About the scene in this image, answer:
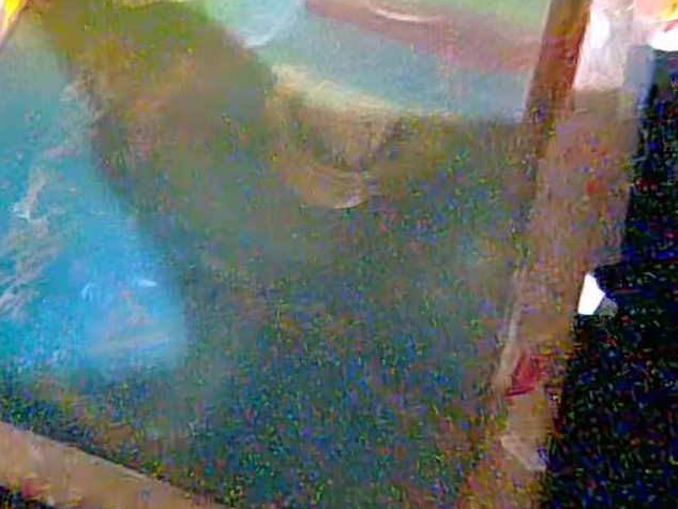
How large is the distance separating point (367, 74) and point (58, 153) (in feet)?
0.756

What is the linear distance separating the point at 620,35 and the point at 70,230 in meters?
0.389

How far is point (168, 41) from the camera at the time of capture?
498mm

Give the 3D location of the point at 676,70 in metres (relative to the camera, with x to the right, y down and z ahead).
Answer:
(0.207, -0.117, 0.464)

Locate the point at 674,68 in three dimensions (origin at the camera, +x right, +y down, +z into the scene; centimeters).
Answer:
(20.7, -11.9, 46.5)

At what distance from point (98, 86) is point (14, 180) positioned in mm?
91

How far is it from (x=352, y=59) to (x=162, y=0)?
0.153 m

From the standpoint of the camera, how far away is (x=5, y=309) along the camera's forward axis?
0.422 meters

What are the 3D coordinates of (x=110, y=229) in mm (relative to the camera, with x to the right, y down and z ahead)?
(-156, -17, 452)

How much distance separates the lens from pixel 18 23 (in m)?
0.465

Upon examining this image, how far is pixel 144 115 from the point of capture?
1.572 feet

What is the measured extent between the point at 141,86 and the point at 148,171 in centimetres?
6.8

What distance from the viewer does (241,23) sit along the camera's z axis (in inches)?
20.01

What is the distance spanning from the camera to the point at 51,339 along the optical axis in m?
0.419

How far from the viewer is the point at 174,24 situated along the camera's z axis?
1.643 feet

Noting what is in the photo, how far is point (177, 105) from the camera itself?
19.05 inches

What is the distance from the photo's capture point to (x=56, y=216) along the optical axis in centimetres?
45.0
